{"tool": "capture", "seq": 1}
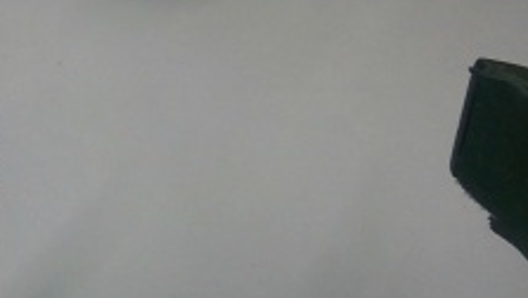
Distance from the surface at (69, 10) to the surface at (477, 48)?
Close to 0.216 m.
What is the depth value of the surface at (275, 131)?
Looks like 0.208 m.
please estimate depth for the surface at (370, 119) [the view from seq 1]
0.212 m, roughly.
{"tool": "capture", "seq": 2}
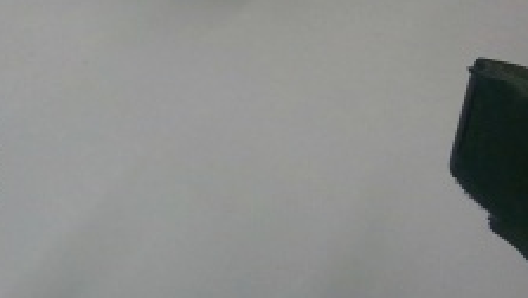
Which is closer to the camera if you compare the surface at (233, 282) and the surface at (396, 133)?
Pretty sure it's the surface at (233, 282).
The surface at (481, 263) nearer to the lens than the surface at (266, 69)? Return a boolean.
True
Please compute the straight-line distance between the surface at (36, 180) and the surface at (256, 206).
My estimate is 0.088 m.
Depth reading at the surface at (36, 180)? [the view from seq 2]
The depth is 0.195 m.
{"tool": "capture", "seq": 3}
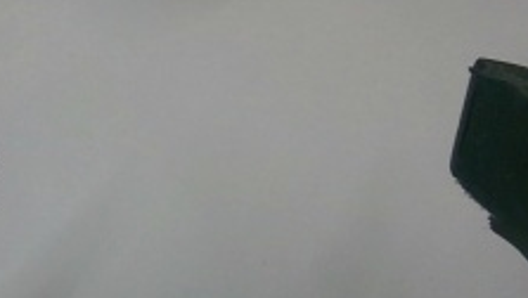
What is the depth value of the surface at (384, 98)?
Roughly 0.214 m.
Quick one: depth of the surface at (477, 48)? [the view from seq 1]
It's roughly 0.243 m from the lens.
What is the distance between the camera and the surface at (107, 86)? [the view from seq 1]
It's about 0.232 m away.
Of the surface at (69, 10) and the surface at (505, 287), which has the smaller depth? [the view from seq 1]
The surface at (505, 287).
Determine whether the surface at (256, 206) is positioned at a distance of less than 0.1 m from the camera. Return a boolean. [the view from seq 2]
False
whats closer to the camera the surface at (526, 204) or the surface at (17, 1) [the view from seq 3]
I'd say the surface at (526, 204).
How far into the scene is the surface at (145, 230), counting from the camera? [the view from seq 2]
It's roughly 0.176 m from the lens.
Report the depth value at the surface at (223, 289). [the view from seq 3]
Close to 0.157 m.
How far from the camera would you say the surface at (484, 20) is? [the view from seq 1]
Approximately 0.259 m.
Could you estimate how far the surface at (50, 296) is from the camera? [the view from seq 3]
Its depth is about 0.155 m.
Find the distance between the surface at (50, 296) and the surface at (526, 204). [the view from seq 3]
It's about 0.132 m.
